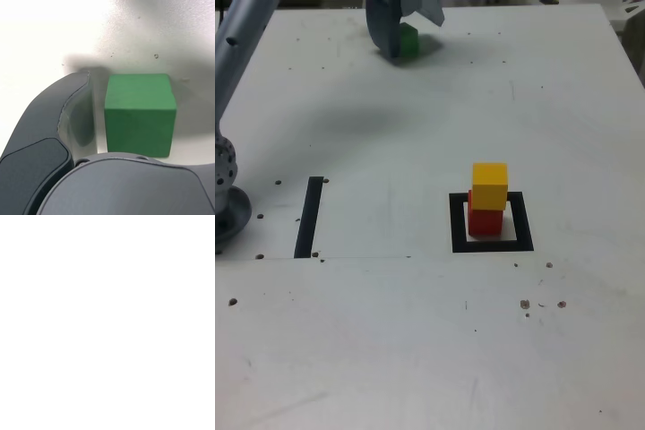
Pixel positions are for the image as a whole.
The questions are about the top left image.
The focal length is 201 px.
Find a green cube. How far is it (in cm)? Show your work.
Pixel: (140, 114)
Opposite edges: (104, 109), (175, 117)
Size in the image = sqrt((175 - 104)**2 + (117 - 109)**2) = 71 px
Real size ~ 3.7 cm
Depth = focal length * real size / size in the image = 201 * 3.7 / 71 = 10.5 cm
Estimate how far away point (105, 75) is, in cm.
14.5
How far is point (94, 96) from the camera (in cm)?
15.5
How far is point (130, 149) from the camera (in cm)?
11.8
